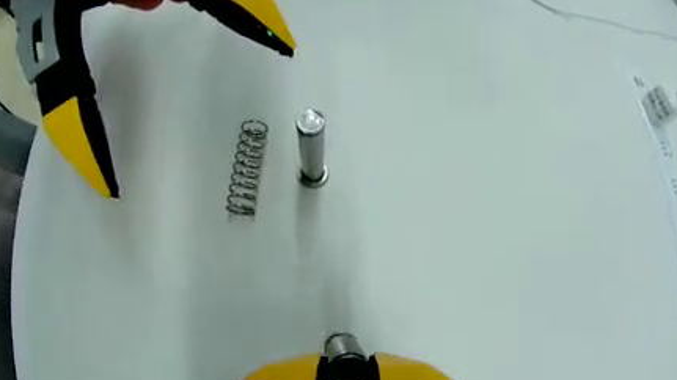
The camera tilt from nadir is 19°.
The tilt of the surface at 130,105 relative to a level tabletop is 0°.
